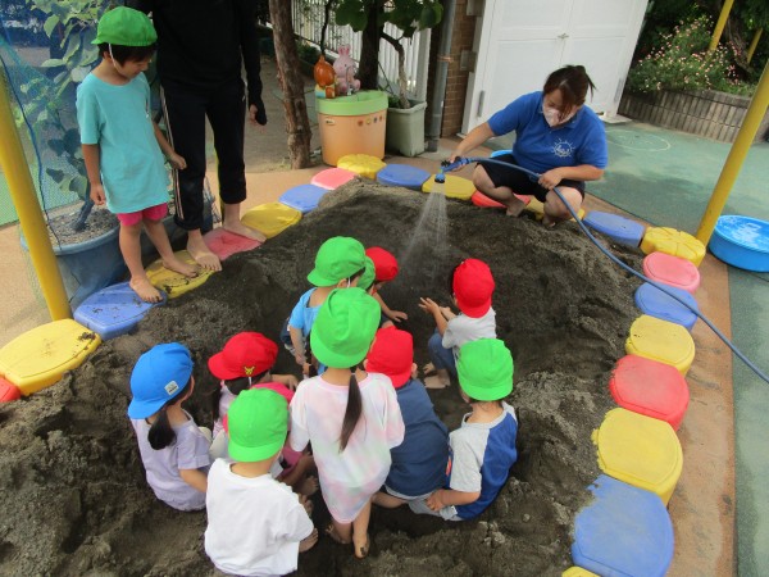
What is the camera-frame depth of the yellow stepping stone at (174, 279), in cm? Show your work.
Edge pixels: (145, 269), (213, 273)
Real size across the view ≈ 36.1 cm
Size in pixels = √((213 − 145)² + (273 − 269)²) = 68 px
Focal length ≈ 520 px
Distance = focal length × real size ÷ size in pixels = 520 × 36.1 ÷ 68 = 276.1 cm
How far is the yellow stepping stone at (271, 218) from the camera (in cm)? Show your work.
Edge pixels: (241, 220), (302, 214)
Real size across the view ≈ 40.0 cm
Size in pixels = √((302 − 241)² + (220 − 214)²) = 61 px
Distance = focal length × real size ÷ size in pixels = 520 × 40.0 ÷ 61 = 341.0 cm
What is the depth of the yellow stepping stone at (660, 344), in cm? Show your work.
Edge pixels: (629, 329), (695, 355)
Real size across the view ≈ 34.6 cm
Size in pixels = √((695 − 629)² + (355 − 329)²) = 71 px
Distance = focal length × real size ÷ size in pixels = 520 × 34.6 ÷ 71 = 253.4 cm
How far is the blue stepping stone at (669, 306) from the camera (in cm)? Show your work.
Edge pixels: (634, 294), (697, 317)
Real size across the view ≈ 37.2 cm
Size in pixels = √((697 − 634)² + (317 − 294)²) = 67 px
Distance = focal length × real size ÷ size in pixels = 520 × 37.2 ÷ 67 = 288.7 cm
